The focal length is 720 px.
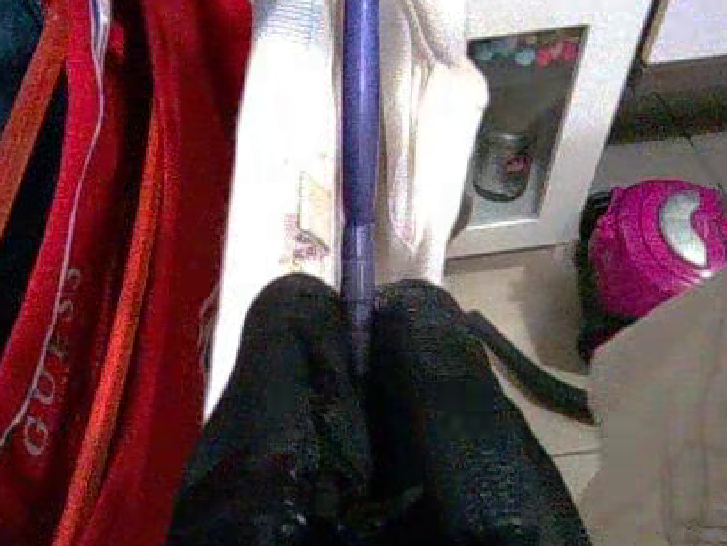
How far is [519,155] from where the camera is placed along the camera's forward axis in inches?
37.29

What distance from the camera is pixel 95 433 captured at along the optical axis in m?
0.17

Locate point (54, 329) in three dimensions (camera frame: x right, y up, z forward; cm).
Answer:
(-7.8, -1.4, 17.4)

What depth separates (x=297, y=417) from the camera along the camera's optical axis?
0.214ft

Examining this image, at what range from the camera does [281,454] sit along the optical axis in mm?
61

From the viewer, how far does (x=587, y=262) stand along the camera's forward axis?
1042 millimetres

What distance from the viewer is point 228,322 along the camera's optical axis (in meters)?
0.10

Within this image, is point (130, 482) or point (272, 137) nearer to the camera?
point (272, 137)

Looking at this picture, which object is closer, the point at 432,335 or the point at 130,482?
the point at 432,335

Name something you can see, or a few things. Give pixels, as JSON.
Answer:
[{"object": "purple hanger", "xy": [363, 73]}]

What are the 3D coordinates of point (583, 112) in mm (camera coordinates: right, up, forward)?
(258, 189, 864)

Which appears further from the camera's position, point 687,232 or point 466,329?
point 687,232

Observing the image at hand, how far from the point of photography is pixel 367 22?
11.6 cm

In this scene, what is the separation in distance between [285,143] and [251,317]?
0.128 ft

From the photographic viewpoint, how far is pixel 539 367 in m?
0.97

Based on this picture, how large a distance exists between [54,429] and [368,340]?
0.12 metres

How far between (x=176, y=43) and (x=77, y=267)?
6.8 centimetres

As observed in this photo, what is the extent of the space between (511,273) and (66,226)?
36.63 inches
